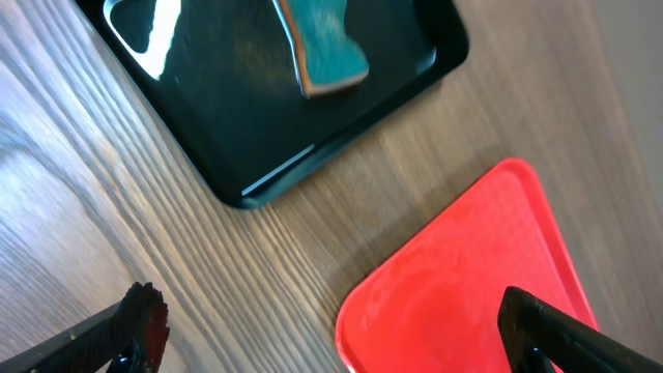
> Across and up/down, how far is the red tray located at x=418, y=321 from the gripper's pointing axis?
8.9 cm to the right / 20.3 cm down
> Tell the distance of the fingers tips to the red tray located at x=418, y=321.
28.5 cm
